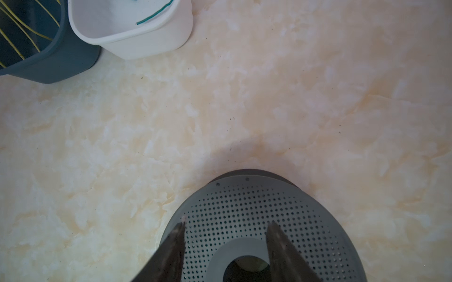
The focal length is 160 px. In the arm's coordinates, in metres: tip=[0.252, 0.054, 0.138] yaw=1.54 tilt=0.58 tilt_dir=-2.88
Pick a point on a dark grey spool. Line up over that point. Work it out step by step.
Dark grey spool: at (256, 202)
Where the gripper would land: (235, 202)
Gap right in the picture ≈ 0.022 m
Gap up in the picture ≈ 0.000 m
Picture right, in the arm's axes = (cos(yaw), sin(yaw)) = (cos(1.54), sin(1.54)) = (0.031, 1.000)
Picture up, in the arm's axes = (-sin(yaw), cos(yaw)) = (-1.000, 0.031)
Move = gap right × picture right + gap up × picture up = 0.022 × (0.031, 1.000) + 0.000 × (-1.000, 0.031) = (0.001, 0.022) m
Target = tip + move = (0.252, 0.054) + (0.001, 0.022) = (0.253, 0.076) m
Distance to move = √(0.001² + 0.022²) = 0.022 m
Lined up before moving (within 0.02 m)? 0.022 ≥ 0.02, so no
